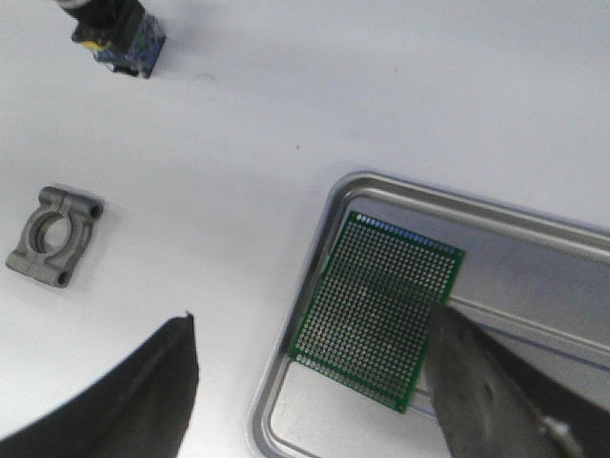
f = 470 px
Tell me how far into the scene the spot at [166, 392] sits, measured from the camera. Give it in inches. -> 3.7 inches
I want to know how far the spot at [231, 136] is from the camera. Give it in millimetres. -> 279 millimetres
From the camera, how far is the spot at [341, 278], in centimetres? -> 23.7 centimetres
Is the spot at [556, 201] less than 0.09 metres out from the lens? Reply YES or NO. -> NO
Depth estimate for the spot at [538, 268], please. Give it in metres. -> 0.219 metres
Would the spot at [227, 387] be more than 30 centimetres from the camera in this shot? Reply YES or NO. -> NO
